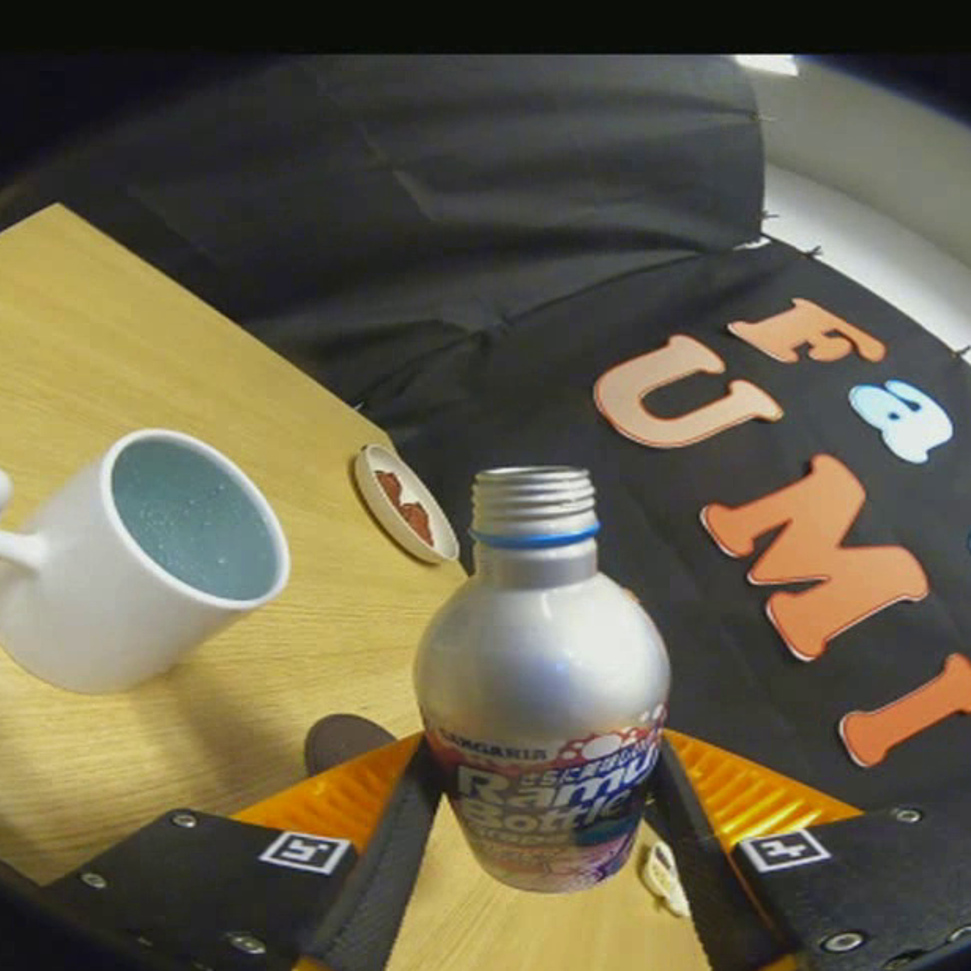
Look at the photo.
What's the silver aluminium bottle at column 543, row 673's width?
0.060 meters
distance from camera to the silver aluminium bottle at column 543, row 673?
0.104 meters
